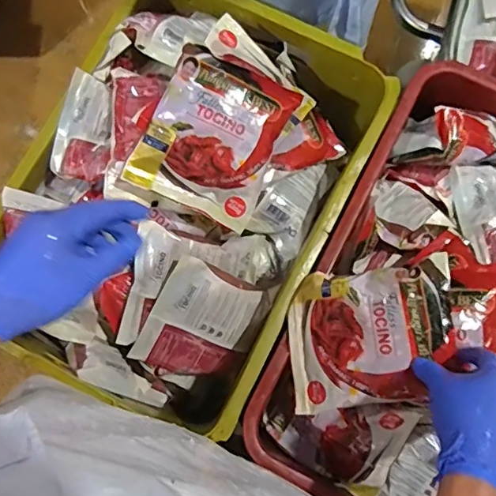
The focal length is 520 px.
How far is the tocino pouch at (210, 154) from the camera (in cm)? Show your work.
Edges: (246, 69), (185, 206)
Actual size ~ 16.0 cm
Size in pixels = sqrt((246 - 185)**2 + (206 - 69)**2) = 150 px
Depth = focal length * actual size / size in pixels = 520 * 16.0 / 150 = 55.5 cm
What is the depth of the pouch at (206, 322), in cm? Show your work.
Edges: (225, 273), (174, 373)
Actual size ~ 13.2 cm
Size in pixels = sqrt((225 - 174)**2 + (373 - 273)**2) = 112 px
Depth = focal length * actual size / size in pixels = 520 * 13.2 / 112 = 61.3 cm
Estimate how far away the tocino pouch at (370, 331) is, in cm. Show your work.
Edges: (288, 340), (454, 340)
Actual size ~ 16.7 cm
Size in pixels = 454 - 288 = 166 px
Depth = focal length * actual size / size in pixels = 520 * 16.7 / 166 = 52.3 cm
